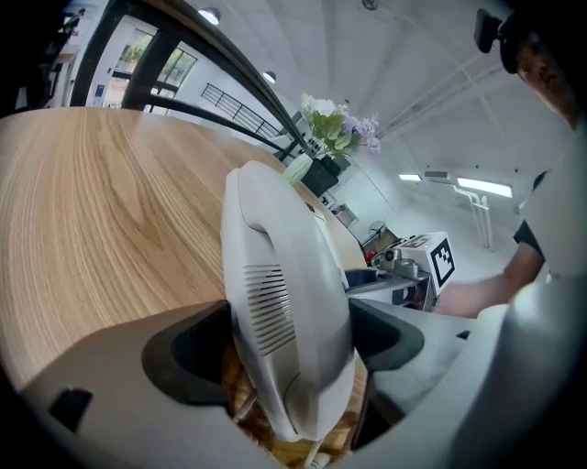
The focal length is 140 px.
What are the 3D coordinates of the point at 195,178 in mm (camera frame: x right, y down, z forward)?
(-138, -82, 167)

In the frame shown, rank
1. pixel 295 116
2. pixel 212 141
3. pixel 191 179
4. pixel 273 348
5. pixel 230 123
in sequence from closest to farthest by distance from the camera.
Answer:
1. pixel 273 348
2. pixel 191 179
3. pixel 212 141
4. pixel 230 123
5. pixel 295 116

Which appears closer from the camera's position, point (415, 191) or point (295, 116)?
point (415, 191)

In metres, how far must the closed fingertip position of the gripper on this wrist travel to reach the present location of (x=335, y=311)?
0.05

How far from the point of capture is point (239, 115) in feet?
15.18

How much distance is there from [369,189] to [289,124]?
5076 millimetres

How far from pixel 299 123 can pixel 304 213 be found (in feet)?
21.05

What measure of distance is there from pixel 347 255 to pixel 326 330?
45.6 centimetres

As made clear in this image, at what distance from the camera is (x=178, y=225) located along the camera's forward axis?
0.11 m

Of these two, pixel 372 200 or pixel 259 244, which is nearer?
pixel 259 244

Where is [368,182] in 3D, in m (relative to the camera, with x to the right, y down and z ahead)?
(2.910, -2.020, 4.744)

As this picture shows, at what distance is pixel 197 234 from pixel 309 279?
0.12m

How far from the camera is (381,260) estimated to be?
0.691 ft

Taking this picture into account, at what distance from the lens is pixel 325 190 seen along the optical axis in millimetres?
2074

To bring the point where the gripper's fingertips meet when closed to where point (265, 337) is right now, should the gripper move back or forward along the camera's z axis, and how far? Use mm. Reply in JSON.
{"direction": "back", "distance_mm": 43}

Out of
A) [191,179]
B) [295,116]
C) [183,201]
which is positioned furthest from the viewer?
[295,116]

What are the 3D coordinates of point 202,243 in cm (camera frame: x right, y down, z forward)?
(-8.7, 0.8, 12.0)

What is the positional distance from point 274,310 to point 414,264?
7.52 inches

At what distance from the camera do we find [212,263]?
0.381 ft

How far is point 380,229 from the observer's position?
4.95m

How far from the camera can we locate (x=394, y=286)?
13.1cm

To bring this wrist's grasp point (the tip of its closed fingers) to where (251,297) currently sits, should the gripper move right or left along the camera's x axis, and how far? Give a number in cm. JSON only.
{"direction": "left", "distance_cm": 3.0}

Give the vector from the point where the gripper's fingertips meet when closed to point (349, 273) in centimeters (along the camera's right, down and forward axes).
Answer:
(8.0, 0.5, 8.9)

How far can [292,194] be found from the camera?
0.08 metres

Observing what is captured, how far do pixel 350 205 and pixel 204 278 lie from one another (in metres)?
5.78

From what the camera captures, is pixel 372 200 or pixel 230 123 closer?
pixel 230 123

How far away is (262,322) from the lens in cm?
6.9
